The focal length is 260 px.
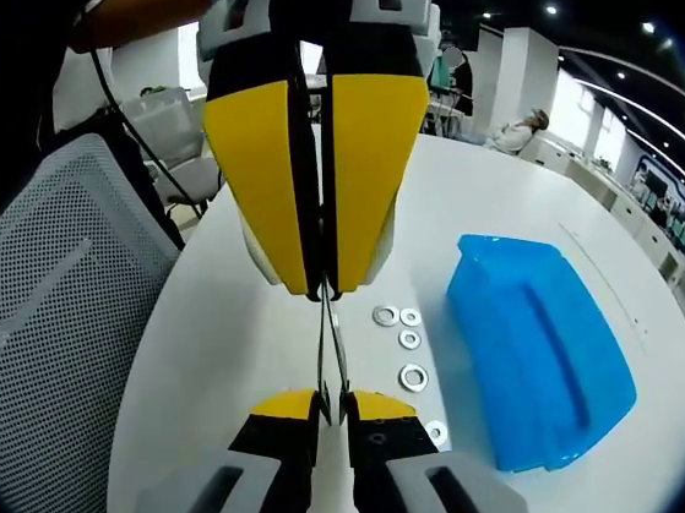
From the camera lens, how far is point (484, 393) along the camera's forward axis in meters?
0.132

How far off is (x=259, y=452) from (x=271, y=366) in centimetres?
9.6

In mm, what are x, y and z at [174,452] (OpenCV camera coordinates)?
(-95, 109, 91)

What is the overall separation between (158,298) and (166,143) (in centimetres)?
147.0

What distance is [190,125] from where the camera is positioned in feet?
4.025

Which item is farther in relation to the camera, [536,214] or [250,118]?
[536,214]

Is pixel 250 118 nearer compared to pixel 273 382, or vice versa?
pixel 250 118

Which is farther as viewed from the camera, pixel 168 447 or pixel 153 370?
pixel 153 370

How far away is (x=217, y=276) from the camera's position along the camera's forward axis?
0.664 ft

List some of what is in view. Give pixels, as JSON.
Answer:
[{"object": "tweezers", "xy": [338, 347]}]

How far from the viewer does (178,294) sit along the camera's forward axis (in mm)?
182

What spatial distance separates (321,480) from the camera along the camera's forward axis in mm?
95

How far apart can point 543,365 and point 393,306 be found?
138 mm

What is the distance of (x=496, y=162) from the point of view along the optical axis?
1.925 ft

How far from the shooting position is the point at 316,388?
13.8cm

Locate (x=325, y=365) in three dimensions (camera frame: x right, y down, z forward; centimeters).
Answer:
(-1.0, 6.7, 15.0)

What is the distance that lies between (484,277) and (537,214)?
1.141 ft

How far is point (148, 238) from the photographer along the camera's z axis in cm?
18.9
